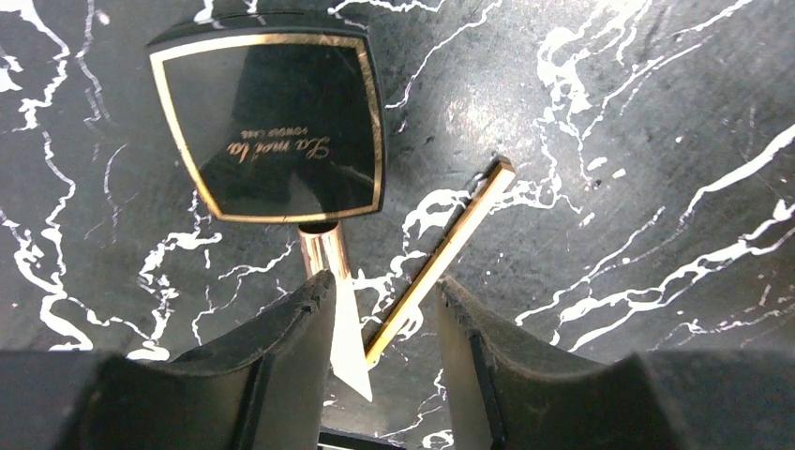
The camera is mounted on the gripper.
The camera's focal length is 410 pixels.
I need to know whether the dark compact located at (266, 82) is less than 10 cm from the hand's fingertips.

yes

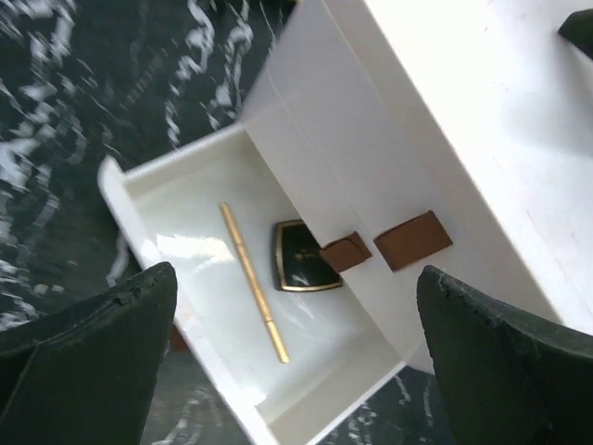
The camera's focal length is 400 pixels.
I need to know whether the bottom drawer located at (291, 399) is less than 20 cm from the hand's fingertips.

no

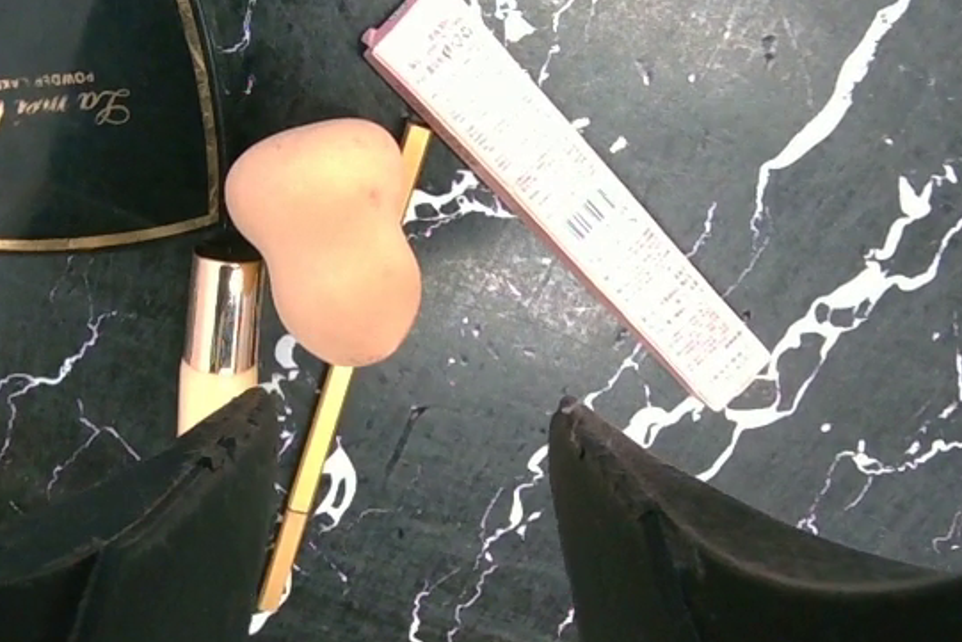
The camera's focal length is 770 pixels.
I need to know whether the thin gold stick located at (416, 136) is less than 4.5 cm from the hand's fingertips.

no

